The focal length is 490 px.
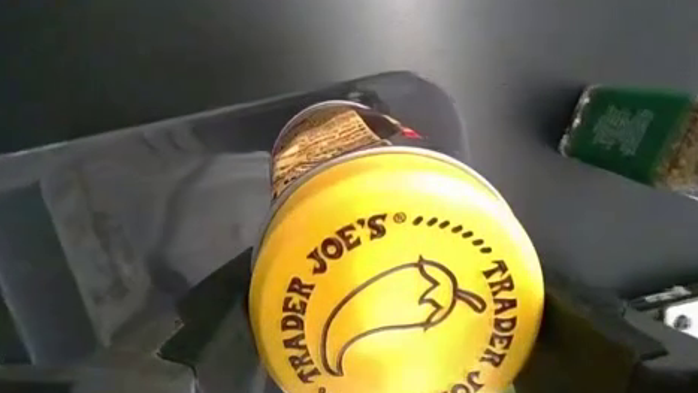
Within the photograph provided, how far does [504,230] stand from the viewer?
0.246 feet

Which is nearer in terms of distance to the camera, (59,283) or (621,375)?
(621,375)

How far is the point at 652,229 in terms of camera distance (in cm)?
29.8

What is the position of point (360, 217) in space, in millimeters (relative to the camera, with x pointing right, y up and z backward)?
(2, -3, -72)

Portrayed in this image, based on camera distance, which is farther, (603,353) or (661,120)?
(661,120)

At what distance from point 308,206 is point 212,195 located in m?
0.19

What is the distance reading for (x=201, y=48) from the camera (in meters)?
0.23

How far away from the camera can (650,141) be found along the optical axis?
20.9 cm

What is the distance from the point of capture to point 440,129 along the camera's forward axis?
10.19 inches

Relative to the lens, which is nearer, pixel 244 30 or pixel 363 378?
pixel 363 378

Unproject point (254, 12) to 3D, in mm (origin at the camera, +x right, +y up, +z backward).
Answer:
(-46, 89, -229)

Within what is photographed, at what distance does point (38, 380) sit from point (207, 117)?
0.707ft

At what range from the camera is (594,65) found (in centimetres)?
26.3

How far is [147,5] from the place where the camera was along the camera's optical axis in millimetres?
221

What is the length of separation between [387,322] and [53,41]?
0.730 ft

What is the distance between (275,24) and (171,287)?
0.15 metres

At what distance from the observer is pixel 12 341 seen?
0.647 feet

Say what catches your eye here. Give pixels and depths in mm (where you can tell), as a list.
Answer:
- clear bin (76, 224)
- yellow-lidded spice jar (398, 292): 76 mm
